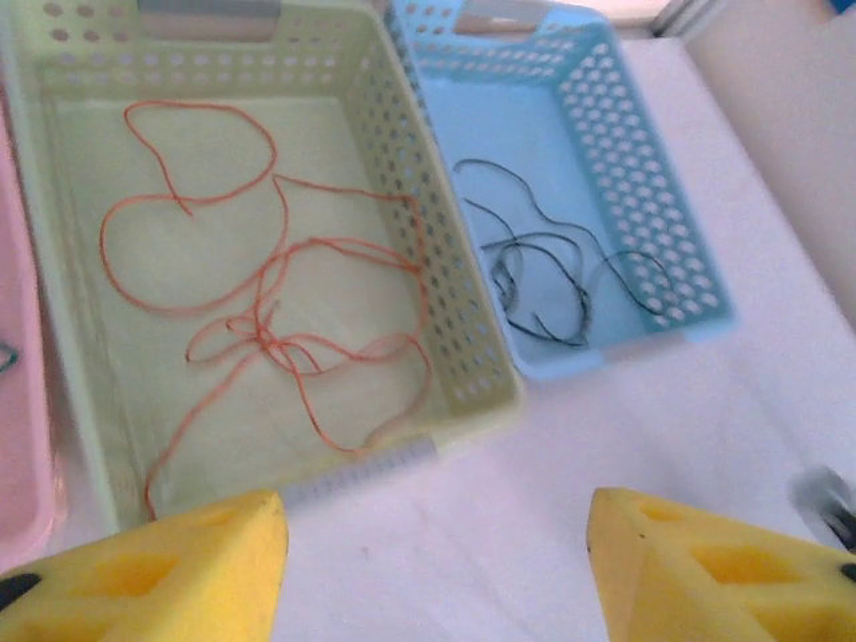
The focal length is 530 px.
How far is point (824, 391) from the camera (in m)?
0.530
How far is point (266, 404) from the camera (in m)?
0.316
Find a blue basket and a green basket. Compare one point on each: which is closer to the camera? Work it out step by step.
Blue basket: at (642, 174), depth ≈ 44.2 cm
Green basket: at (462, 314), depth ≈ 33.1 cm
Comparison: 33.1 < 44.2
Answer: green basket
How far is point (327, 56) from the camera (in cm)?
37.2
